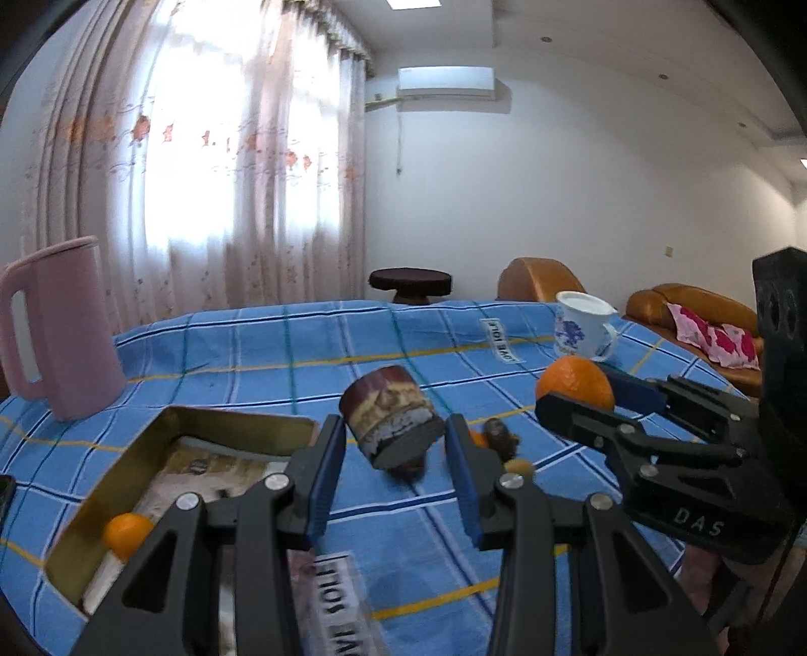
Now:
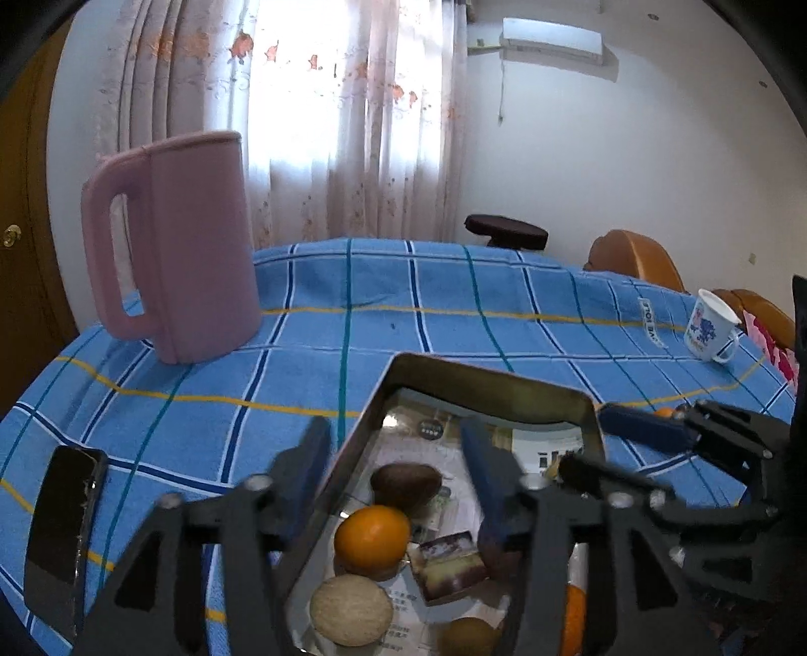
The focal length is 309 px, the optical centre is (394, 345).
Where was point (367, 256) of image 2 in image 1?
[201, 326]
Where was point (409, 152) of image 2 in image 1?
[307, 217]
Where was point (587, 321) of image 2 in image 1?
[411, 354]
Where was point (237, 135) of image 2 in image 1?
[92, 240]
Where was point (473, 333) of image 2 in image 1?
[277, 383]
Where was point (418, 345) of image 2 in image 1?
[222, 399]
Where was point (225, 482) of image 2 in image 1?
[71, 493]
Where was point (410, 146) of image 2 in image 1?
[308, 211]
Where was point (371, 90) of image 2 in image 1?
[264, 160]
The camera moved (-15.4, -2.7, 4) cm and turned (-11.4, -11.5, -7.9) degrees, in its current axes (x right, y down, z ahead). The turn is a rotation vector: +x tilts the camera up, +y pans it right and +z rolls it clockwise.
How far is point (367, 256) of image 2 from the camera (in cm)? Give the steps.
In image 1: (201, 326)
Lens distortion: too large to triangulate
Depth ≈ 37.1 cm
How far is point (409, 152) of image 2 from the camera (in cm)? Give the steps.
In image 1: (307, 217)
Lens distortion: too large to triangulate
Depth ≈ 158.3 cm
